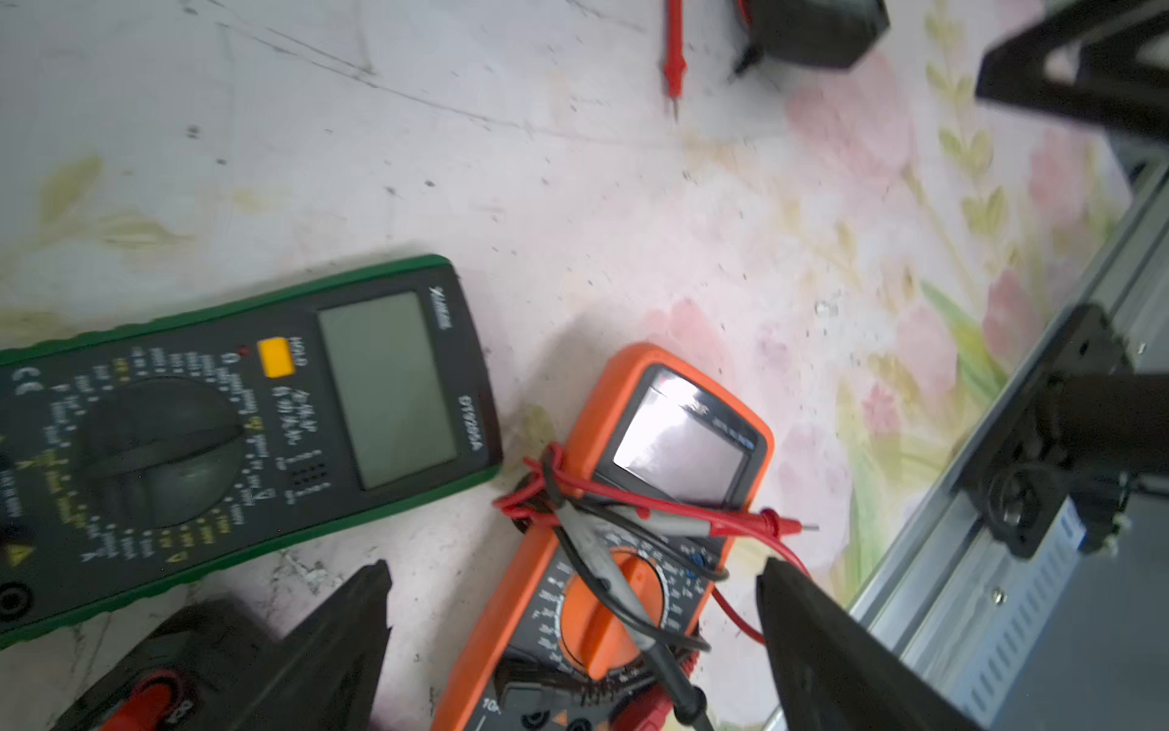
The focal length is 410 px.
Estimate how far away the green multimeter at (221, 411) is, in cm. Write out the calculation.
True size ≈ 7.7 cm
Endpoints: (198, 311), (254, 556)
Apparent size = √((254 − 198)² + (556 − 311)²) = 251 px
Depth = focal length × true size ÷ apparent size = 410 × 7.7 ÷ 251 = 12.6 cm
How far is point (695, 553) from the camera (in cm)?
16.8
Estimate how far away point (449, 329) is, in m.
0.156
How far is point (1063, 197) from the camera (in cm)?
33.0
